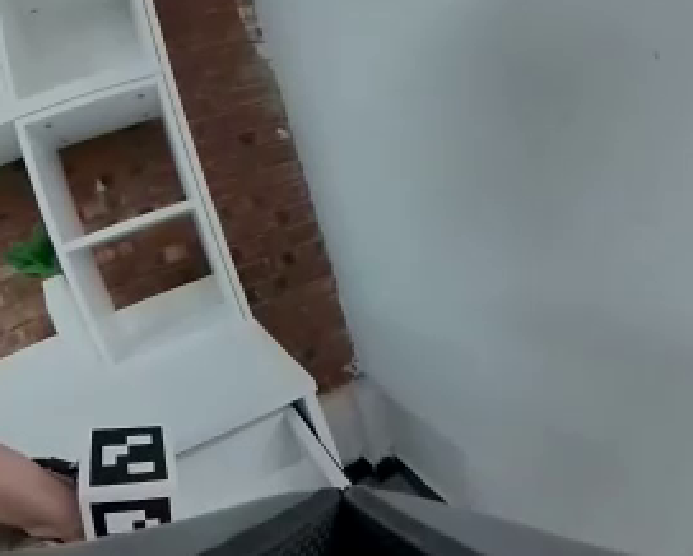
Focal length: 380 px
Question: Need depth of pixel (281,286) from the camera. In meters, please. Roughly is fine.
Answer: 1.13 meters

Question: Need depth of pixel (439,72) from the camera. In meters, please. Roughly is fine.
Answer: 0.51 meters

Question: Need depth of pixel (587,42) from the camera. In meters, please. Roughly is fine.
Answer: 0.32 meters

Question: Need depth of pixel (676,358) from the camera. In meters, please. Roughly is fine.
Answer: 0.34 meters

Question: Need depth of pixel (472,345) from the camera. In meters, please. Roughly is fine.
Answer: 0.67 meters

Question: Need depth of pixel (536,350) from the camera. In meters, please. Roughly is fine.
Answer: 0.53 meters

